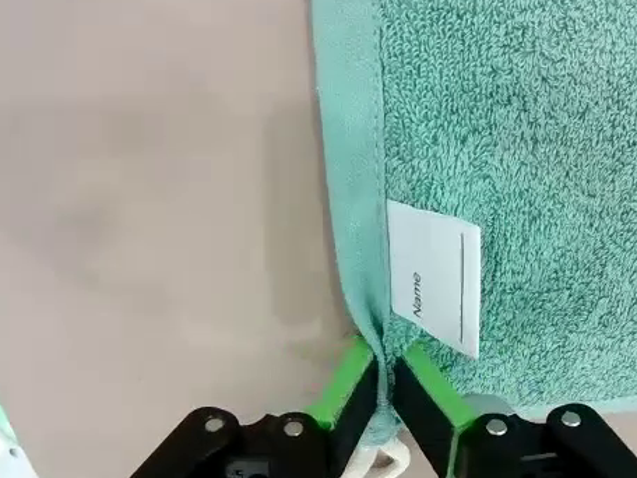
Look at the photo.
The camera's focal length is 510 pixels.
lens-to-white label seen at (435, 277) distance (centimetres): 12.3
the spot at pixel (254, 389) depth (from camera) (centimetres): 16.2
the spot at pixel (461, 450) vs the spot at pixel (446, 190) nearer camera: spot at pixel (461, 450)
more distant: the spot at pixel (577, 222) or the spot at pixel (232, 459): spot at pixel (577, 222)
depth reading for the spot at pixel (598, 83) (centimetres): 11.1
